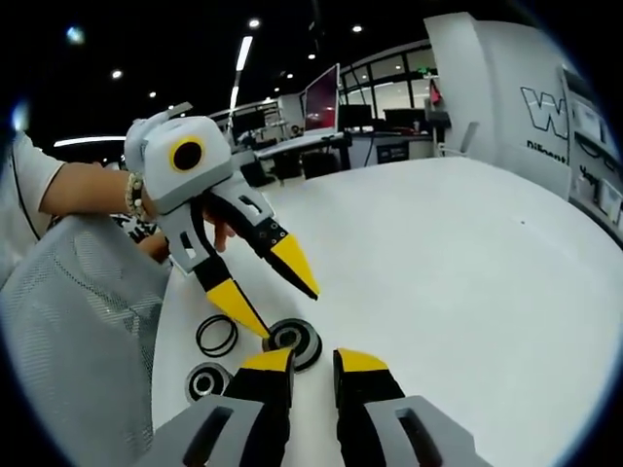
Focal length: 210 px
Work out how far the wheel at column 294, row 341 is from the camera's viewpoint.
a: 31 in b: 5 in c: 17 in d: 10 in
b
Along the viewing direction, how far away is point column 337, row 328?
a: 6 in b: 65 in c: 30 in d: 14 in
a
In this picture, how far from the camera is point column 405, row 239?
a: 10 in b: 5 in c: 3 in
a
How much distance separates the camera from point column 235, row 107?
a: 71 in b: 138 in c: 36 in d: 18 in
b
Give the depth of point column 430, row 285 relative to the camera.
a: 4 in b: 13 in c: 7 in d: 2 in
c
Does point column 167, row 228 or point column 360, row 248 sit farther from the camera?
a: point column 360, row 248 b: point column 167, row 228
a
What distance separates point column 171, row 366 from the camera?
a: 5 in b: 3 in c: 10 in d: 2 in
a
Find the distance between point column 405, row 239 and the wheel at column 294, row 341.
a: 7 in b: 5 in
a
